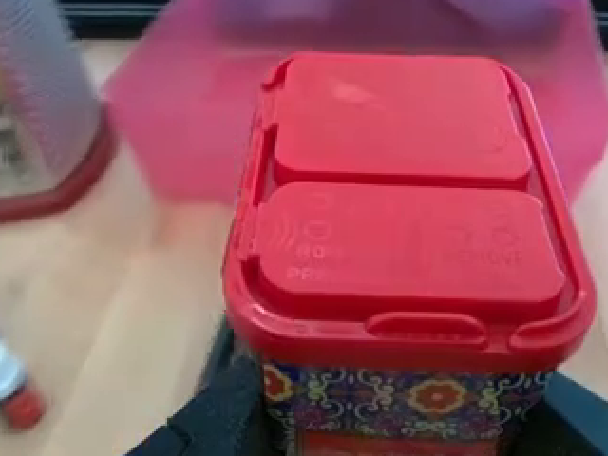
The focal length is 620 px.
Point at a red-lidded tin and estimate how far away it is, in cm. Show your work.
Pixel: (411, 291)
Edge pixels: (227, 304), (593, 304)
Size in pixels = 593 - 227 = 366 px
True size ≈ 4.2 cm
Depth = focal length × true size / size in pixels = 620 × 4.2 / 366 = 7.1 cm
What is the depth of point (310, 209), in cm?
7.4
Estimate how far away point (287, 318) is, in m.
0.069
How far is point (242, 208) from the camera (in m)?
0.078
